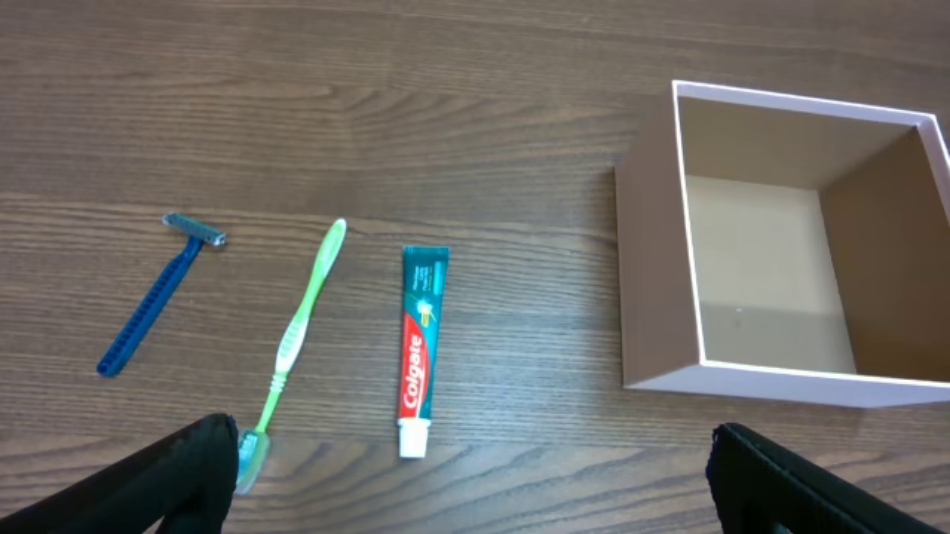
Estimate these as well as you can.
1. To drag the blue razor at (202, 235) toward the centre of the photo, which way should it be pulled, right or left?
Right.
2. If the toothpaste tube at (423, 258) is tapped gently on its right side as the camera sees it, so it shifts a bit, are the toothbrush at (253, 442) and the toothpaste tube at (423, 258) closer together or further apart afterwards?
Closer together.
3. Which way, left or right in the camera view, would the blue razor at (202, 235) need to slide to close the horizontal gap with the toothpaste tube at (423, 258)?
Right.
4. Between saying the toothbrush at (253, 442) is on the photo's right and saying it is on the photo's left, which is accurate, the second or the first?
The second.
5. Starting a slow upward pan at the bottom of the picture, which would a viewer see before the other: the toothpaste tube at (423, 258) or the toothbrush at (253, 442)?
The toothbrush.
